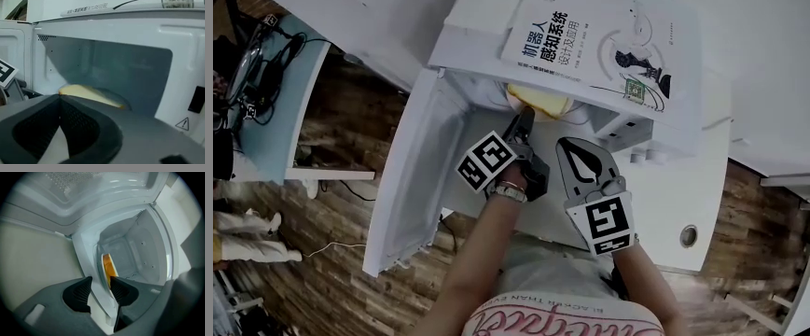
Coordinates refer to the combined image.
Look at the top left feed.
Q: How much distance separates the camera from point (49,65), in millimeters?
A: That's 322 millimeters.
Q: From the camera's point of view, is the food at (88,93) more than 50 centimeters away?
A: no
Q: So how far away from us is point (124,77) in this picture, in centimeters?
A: It's about 41.5 centimeters away.
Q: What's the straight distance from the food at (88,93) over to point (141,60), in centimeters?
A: Close to 20.1 centimeters.
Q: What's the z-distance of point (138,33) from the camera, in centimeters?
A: Roughly 10.0 centimeters from the viewpoint.
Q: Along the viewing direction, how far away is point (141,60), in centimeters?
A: Approximately 36.1 centimeters.
